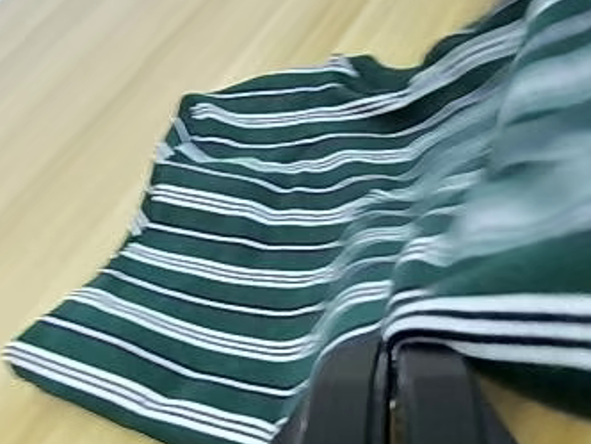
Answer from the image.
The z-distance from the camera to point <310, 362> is 189 mm.
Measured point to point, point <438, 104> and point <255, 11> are 250 mm apart.
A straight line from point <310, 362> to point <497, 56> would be 166 mm long.
